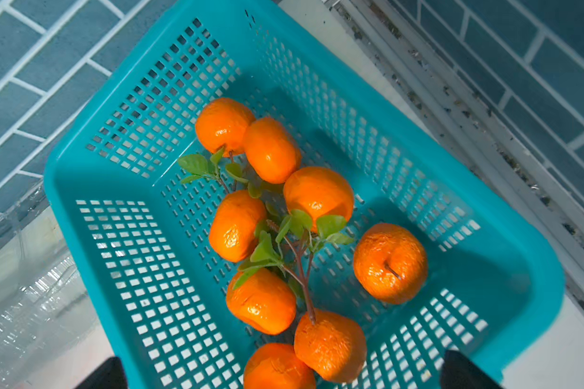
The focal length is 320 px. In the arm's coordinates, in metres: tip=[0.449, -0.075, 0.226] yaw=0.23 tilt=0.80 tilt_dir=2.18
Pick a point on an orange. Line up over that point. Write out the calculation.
Orange: pixel (278, 381)
Going straight down, the gripper lands at: (361, 305)
Gap right in the picture ~ -0.060 m
Gap up in the picture ~ -0.050 m
Picture right, in the arm's axes = (cos(yaw), sin(yaw)) = (cos(0.23), sin(0.23)) = (0.974, 0.228)
Picture up, in the arm's axes = (-sin(yaw), cos(yaw)) = (-0.228, 0.974)
Move = gap right * picture right + gap up * picture up = -0.060 * (0.974, 0.228) + (-0.050) * (-0.228, 0.974) = (-0.047, -0.062) m
Target = tip + move = (0.449, -0.075) + (-0.047, -0.062) = (0.402, -0.137) m
Distance to move = sqrt((-0.047)**2 + (-0.062)**2) = 0.078 m
Lined up before moving (within 0.02 m)? 0.078 >= 0.02, so no
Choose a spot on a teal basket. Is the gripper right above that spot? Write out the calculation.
Teal basket: pixel (224, 45)
Going straight down, the gripper lands at: (361, 305)
Gap right in the picture ~ -0.117 m
Gap up in the picture ~ 0.243 m
Picture right, in the arm's axes = (cos(yaw), sin(yaw)) = (cos(0.23), sin(0.23)) = (0.974, 0.228)
Picture up, in the arm's axes = (-sin(yaw), cos(yaw)) = (-0.228, 0.974)
Move = gap right * picture right + gap up * picture up = -0.117 * (0.974, 0.228) + 0.243 * (-0.228, 0.974) = (-0.169, 0.210) m
Target = tip + move = (0.449, -0.075) + (-0.169, 0.210) = (0.280, 0.135) m
Distance to move = sqrt((-0.169)**2 + 0.210**2) = 0.270 m
Lined up (within 0.02 m)? 0.270 >= 0.02, so no
